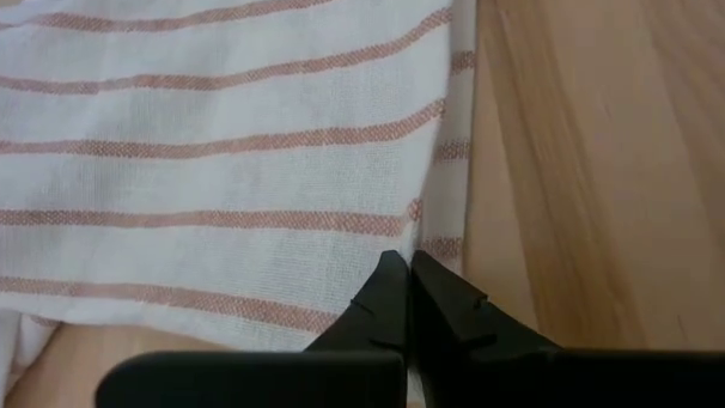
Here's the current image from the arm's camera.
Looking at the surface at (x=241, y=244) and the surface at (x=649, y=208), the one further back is the surface at (x=241, y=244).
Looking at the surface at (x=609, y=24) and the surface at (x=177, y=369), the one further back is the surface at (x=609, y=24).
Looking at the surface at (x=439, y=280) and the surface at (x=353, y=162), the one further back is the surface at (x=353, y=162).
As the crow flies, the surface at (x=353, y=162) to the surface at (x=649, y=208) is nine centimetres.
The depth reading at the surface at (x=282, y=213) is fifteen centimetres.
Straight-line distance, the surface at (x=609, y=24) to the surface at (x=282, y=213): thirteen centimetres.
